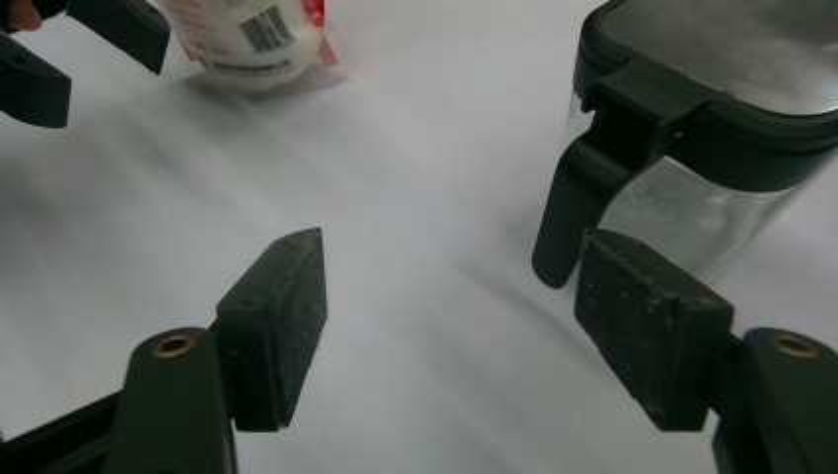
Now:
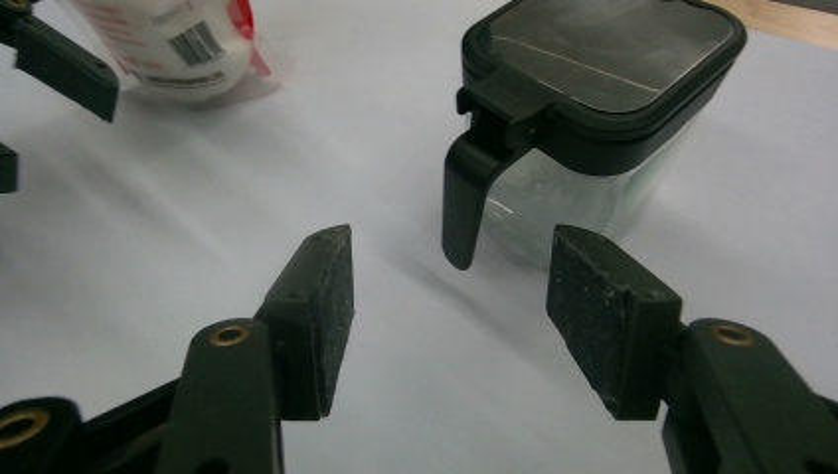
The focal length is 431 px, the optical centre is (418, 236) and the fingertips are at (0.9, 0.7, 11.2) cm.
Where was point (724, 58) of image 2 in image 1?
out of view
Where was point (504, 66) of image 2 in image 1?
[641, 57]
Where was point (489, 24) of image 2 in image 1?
[615, 9]
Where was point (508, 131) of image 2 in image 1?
[654, 133]
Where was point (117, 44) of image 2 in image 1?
[186, 28]
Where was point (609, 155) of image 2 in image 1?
[773, 167]
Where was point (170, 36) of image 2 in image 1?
[242, 20]
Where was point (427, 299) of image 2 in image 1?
[508, 316]
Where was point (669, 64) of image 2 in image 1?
out of view
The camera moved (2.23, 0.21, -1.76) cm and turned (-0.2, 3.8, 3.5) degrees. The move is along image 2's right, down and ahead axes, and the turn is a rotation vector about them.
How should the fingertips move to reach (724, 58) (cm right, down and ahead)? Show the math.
In image 1: out of view, so can't triangulate
Depth ≈ 13.1 cm
Right of the camera = (x − centre x) × depth / focal length = (724 − 418) × 13.1 / 431 = 9.3 cm
Down from the camera = (y − centre y) × depth / focal length = (58 − 236) × 13.1 / 431 = -5.4 cm
Offset = (right, down, depth) − fingertips = (9.3, -5.4, 13.1) − (0.9, 0.7, 11.2) = (8.4, -6.1, 1.9) cm
Between the fingers? no
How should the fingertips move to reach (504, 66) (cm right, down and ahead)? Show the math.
In image 1: (641, 57)
Lens distortion: small
Without the rotation = (641, 57) rotated by (0.2, -3.8, -3.5) degrees = (595, 49)
Parallax in x = 595 − 504 = 91 px
Pixels from centre = 595 − 418 = 177 px
Depth = (focal length × move right − pixels from centre × move ahead) / parallax = (431 × 2.23 − 177 × (-1.76)) / 91 = (961.13 − (-311.52)) / 91 = 1272.65 / 91 = 14.0 cm
Right of the camera = (x − centre x) × depth / focal length = (504 − 418) × 14.0 / 431 = 2.8 cm
Down from the camera = (y − centre y) × depth / focal length = (66 − 236) × 14.0 / 431 = -5.5 cm
Offset = (right, down, depth) − fingertips = (2.8, -5.5, 14.0) − (0.9, 0.7, 11.2) = (1.9, -6.2, 2.8) cm
Between the fingers? no
